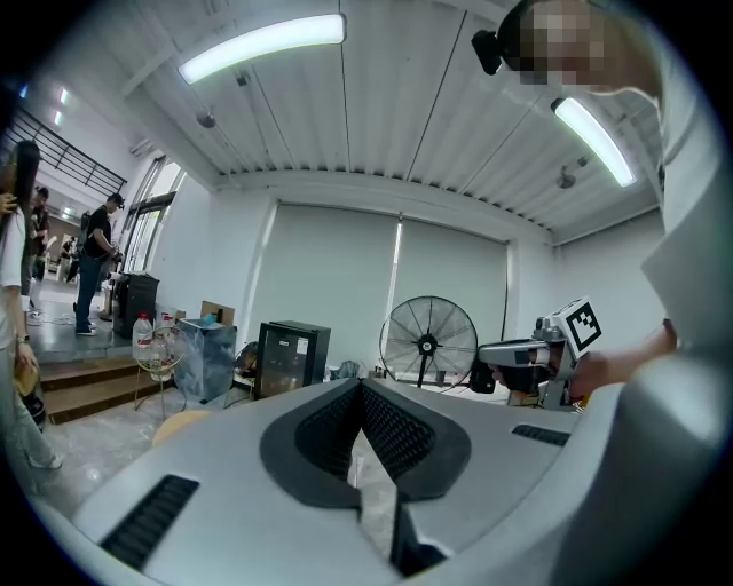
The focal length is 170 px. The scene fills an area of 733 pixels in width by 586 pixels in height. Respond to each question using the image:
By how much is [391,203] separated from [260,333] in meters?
2.04

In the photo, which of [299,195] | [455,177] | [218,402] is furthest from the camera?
[299,195]

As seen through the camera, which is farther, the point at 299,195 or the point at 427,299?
the point at 299,195

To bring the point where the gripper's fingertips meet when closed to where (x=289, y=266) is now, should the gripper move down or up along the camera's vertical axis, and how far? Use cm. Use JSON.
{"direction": "up", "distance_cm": 40.2}

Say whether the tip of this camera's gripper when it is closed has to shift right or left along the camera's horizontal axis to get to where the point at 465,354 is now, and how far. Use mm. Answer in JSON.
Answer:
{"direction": "right", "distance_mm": 813}

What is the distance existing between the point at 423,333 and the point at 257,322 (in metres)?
1.96

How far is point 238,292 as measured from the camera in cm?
186.1

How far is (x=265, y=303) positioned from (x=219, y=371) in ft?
3.18

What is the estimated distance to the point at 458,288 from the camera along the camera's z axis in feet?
6.94

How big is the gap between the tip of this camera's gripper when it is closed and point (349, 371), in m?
1.94

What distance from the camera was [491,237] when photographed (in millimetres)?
2205

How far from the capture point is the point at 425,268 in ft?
6.99

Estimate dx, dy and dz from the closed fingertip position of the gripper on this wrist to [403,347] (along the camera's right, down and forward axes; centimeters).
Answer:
(33.2, 40.5, 129.6)

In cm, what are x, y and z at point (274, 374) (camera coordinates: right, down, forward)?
(-60.9, 55.9, 104.6)

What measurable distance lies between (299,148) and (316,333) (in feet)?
6.65

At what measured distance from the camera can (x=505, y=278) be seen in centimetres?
215.6

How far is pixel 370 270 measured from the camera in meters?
2.11

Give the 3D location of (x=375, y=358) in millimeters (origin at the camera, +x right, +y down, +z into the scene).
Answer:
(141, 798, 2023)

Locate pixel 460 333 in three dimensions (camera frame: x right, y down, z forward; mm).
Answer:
(775, 321, 1253)

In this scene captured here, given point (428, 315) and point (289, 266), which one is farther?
point (289, 266)

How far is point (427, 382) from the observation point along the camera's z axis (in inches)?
81.42

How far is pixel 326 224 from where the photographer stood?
2166 millimetres

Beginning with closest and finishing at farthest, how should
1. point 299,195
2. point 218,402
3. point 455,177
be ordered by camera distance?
point 218,402 < point 455,177 < point 299,195

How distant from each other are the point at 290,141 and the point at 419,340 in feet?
7.99

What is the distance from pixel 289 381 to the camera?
3.446 ft

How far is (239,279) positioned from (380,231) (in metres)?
1.88
